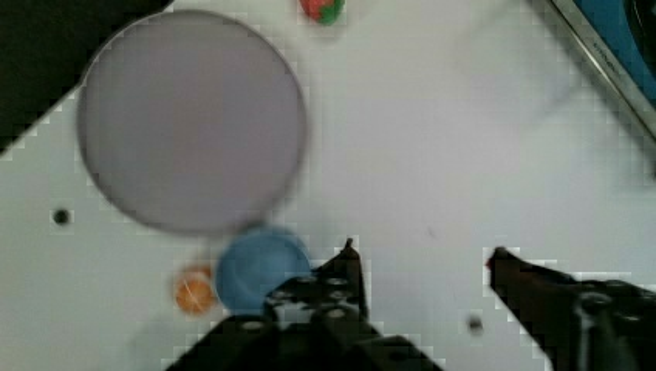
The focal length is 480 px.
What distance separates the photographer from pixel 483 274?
0.543 metres

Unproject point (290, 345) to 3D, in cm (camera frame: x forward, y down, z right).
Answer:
(10.6, 3.6, -1.0)

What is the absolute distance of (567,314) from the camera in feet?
0.415

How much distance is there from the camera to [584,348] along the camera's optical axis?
4.67 inches

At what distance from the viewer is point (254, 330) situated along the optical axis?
10.2cm

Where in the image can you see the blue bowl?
[259, 268]

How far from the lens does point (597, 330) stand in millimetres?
114

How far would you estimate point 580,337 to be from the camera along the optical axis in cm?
11.9

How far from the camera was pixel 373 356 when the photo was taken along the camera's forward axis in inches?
3.29

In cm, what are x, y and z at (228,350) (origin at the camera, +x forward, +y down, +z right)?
(9.5, 3.4, -2.1)

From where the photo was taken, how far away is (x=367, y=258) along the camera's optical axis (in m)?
0.546
